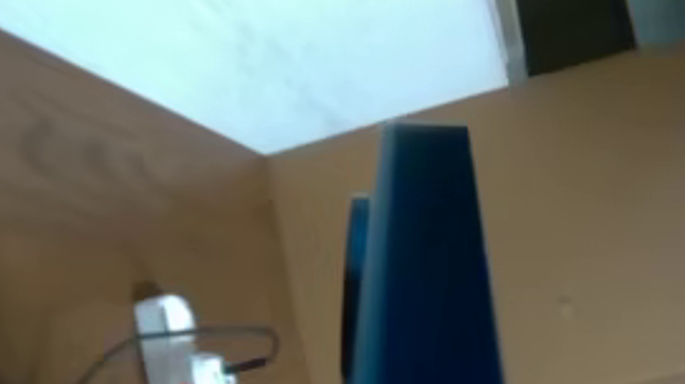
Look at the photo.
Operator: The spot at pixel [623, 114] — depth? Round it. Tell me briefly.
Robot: Looks like 1.03 m.
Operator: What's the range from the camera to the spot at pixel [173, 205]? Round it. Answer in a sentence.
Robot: The camera is 0.85 m from the spot at pixel [173, 205].
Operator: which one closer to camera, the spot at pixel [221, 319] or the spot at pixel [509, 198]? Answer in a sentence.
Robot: The nearer one is the spot at pixel [221, 319].
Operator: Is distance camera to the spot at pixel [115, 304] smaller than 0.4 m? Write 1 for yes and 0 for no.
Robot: 0
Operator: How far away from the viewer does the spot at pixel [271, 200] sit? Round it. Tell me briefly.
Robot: Maybe 1.16 m.
